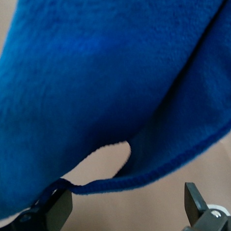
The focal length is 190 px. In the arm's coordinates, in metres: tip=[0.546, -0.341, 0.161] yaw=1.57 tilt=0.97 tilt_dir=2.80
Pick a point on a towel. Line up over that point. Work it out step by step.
Towel: pixel (130, 83)
Where the gripper would land: (129, 186)
Offset right in the image: about -0.040 m
Offset up in the image: about 0.001 m
Image right, in the arm's axes = (cos(yaw), sin(yaw)) = (cos(1.57), sin(1.57)) = (0.001, 1.000)
Image up, in the arm's axes = (-sin(yaw), cos(yaw)) = (-1.000, 0.001)
Move = offset right * image right + offset up * image up = -0.040 * (0.001, 1.000) + 0.001 * (-1.000, 0.001) = (-0.001, -0.040) m
Goal = tip + move = (0.546, -0.341) + (-0.001, -0.040) = (0.545, -0.381) m
Length of the move = sqrt((-0.001)^2 + (-0.040)^2) = 0.040 m
Lined up before moving (within 0.02 m)? 0.040 >= 0.02, so no
